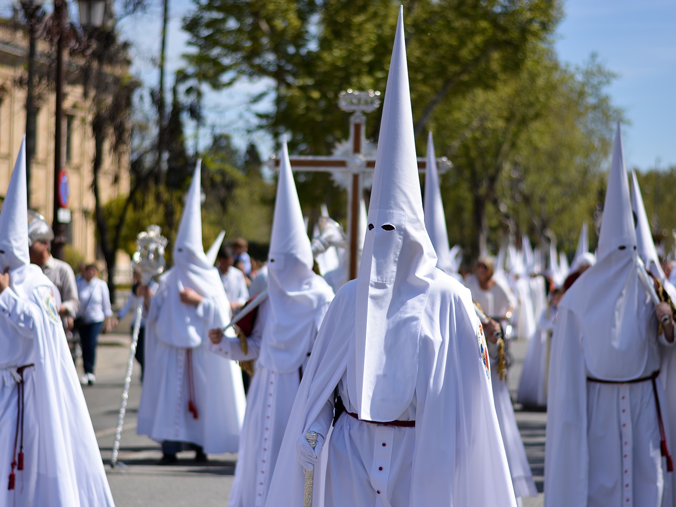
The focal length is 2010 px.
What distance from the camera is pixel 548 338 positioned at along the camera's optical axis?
27.2 meters

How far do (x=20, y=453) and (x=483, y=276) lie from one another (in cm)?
1194

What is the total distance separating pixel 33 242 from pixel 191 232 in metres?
3.96

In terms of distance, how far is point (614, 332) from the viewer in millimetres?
13170

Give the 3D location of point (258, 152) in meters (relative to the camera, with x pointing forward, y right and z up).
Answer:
(52.28, -2.08, 2.63)

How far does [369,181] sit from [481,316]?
5.54 metres

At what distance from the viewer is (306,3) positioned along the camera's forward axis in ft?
167

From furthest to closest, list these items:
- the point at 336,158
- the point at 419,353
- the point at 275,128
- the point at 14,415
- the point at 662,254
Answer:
the point at 275,128, the point at 662,254, the point at 336,158, the point at 14,415, the point at 419,353

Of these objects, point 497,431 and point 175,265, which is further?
point 175,265

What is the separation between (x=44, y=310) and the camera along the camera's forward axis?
1288 centimetres

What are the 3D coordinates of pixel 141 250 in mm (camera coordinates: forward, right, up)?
(20455, -2003, 32)

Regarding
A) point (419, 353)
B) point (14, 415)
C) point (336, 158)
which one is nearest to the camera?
point (419, 353)

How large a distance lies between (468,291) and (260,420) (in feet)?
18.6

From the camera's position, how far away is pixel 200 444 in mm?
19642

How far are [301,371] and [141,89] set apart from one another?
115ft

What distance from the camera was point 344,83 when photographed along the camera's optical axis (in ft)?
157

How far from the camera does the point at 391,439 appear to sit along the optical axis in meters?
8.42

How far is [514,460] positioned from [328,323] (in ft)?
19.1

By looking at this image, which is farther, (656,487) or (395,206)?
(656,487)

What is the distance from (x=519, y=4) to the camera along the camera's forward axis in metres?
52.6

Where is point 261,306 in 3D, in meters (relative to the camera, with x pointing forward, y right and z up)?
(15.72, -0.60, -0.42)

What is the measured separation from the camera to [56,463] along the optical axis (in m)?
12.4
